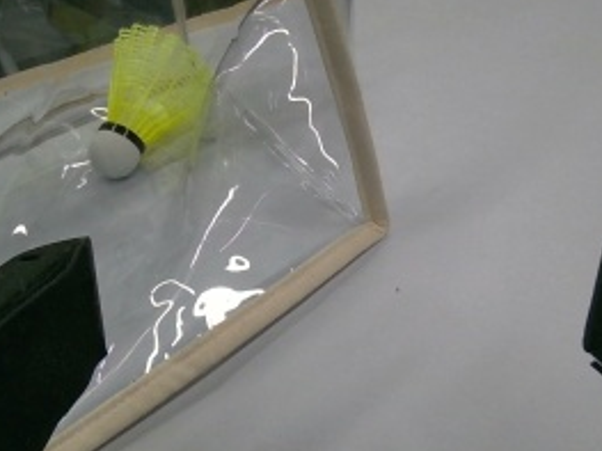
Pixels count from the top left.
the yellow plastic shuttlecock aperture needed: 0.057 meters
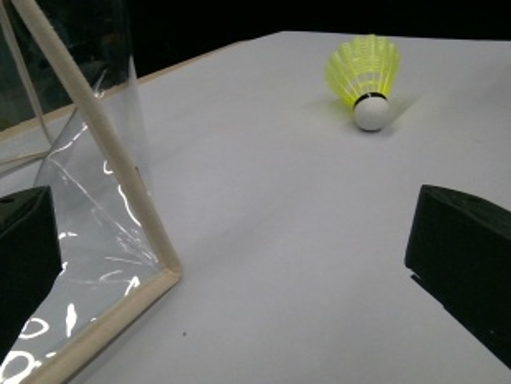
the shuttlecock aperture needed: 0.058 meters
